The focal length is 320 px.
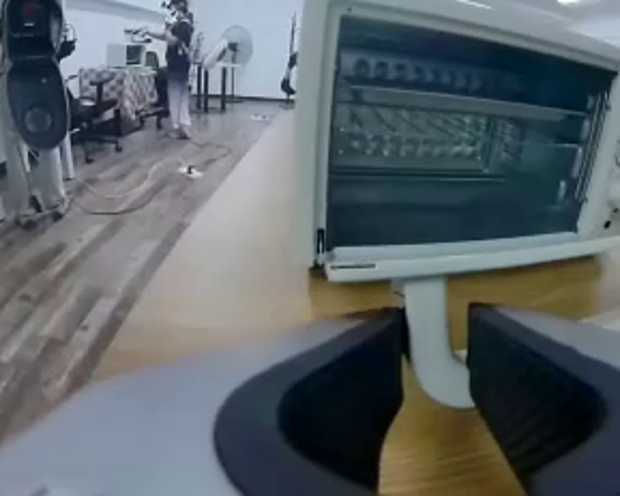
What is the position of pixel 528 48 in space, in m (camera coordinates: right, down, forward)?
(0.192, -0.181, 0.210)

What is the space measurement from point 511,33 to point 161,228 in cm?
212.4

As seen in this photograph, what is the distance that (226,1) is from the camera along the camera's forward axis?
16.618 feet

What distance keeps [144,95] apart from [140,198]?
6.903 ft

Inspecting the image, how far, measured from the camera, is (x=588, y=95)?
242mm

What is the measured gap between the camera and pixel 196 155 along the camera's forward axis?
10.606 feet

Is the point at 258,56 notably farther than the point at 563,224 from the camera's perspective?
Yes

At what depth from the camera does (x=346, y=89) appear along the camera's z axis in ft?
0.889

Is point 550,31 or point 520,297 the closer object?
point 550,31

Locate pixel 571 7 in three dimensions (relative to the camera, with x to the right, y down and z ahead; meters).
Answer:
(4.948, -4.726, 3.744)

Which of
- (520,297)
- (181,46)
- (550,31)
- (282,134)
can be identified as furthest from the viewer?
(181,46)

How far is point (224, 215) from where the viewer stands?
487 millimetres

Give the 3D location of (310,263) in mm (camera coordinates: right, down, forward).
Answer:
(0, 14, 317)

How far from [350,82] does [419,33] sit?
0.077 meters

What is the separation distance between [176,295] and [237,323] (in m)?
0.076

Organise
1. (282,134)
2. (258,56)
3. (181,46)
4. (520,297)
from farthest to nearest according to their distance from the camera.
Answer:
(258,56) → (181,46) → (282,134) → (520,297)

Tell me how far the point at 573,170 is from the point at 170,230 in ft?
6.785

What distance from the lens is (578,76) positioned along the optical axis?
0.751 ft

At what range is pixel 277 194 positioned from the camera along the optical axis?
1.800 ft

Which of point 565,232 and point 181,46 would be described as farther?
point 181,46

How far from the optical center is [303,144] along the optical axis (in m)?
0.263

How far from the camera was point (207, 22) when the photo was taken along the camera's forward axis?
17.464 ft

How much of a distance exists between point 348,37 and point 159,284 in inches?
11.87
